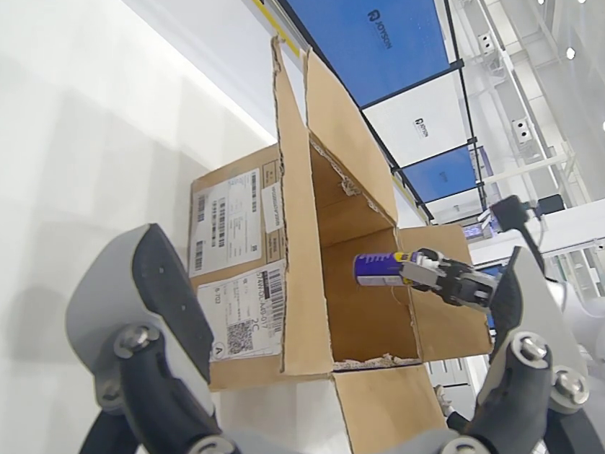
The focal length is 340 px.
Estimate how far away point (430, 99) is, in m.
3.239
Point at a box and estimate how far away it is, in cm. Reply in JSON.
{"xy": [321, 165], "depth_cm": 41.8}
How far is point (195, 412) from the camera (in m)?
0.070
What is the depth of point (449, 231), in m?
0.626
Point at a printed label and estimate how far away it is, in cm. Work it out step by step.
Location: (244, 308)
Edge pixels: (239, 275), (257, 356)
Apparent span = sqrt((257 - 239)^2 + (356 - 275)^2) = 83 px
True span: about 7.7 cm
Depth = focal length * true span / apparent span = 340 * 7.7 / 83 = 31.5 cm
